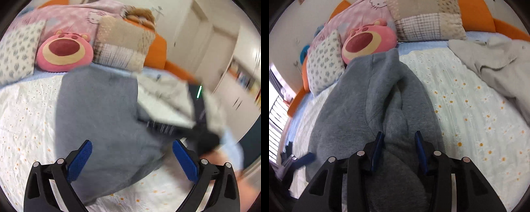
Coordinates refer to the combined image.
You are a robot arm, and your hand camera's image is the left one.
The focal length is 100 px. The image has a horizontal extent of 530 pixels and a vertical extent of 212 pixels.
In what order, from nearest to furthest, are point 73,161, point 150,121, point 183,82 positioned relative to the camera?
point 73,161, point 150,121, point 183,82

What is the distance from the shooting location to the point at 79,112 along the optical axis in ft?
0.59

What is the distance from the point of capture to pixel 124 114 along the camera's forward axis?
0.697 feet

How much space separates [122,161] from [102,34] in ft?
2.18

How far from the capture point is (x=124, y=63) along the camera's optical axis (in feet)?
1.93

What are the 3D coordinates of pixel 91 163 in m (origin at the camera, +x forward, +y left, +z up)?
(0.132, 0.061, -0.078)

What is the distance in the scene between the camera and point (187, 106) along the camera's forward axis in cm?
35.1

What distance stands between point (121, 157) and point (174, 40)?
1.68 m

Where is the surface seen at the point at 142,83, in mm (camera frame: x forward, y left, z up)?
(496, -51, 148)

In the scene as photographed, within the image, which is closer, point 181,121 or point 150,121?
point 150,121

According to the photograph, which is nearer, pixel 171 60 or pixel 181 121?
pixel 181 121

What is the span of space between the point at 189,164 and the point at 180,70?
973 millimetres

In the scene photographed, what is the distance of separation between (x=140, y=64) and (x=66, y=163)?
2.247ft

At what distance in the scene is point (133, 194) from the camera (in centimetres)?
12.9

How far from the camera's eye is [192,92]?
0.14 m

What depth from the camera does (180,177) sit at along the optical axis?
0.17 m

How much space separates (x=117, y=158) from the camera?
14.9 cm

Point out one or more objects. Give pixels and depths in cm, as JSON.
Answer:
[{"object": "large grey-blue fleece garment", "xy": [98, 114], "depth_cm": 19.2}]
